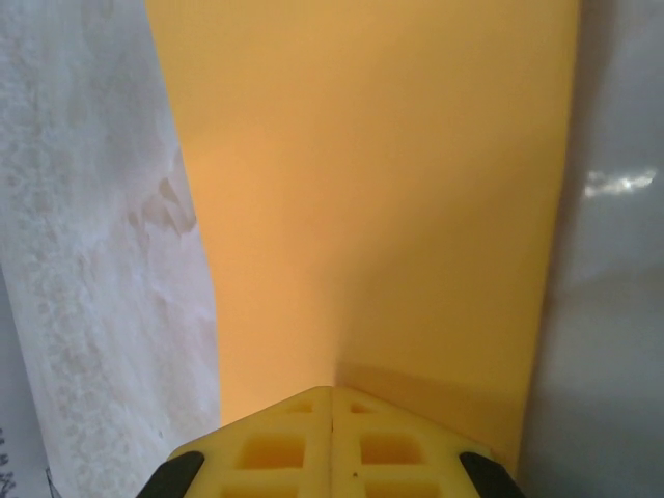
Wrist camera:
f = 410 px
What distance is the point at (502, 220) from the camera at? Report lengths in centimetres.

About 6.1 cm.

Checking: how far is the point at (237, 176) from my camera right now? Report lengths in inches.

It's roughly 4.3 in from the lens.

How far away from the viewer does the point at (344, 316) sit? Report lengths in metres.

Around 0.089 m.

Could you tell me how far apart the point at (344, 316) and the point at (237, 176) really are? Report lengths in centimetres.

I'd say 4.8 cm.

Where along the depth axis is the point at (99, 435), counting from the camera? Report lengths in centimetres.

About 27.9 cm.

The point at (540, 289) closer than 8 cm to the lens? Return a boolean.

true

